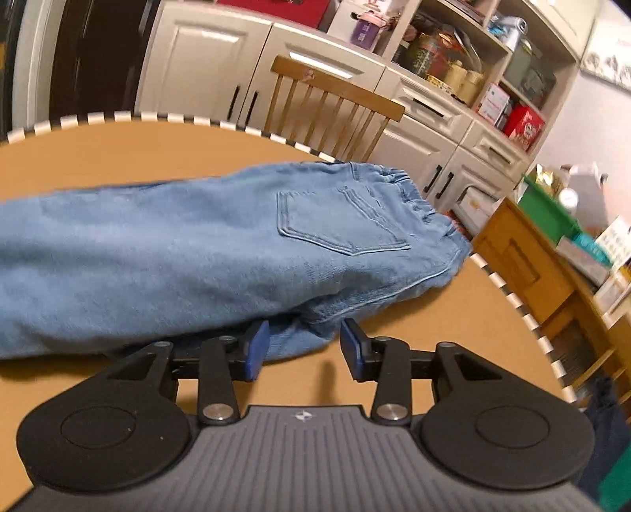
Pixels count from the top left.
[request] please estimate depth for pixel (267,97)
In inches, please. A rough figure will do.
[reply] 36 inches or so.
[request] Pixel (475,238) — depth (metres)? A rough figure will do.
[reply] Estimated at 0.91 metres.
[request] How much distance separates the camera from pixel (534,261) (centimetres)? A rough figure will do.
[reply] Somewhere near 63 centimetres.
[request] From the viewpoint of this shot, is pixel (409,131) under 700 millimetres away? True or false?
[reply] False
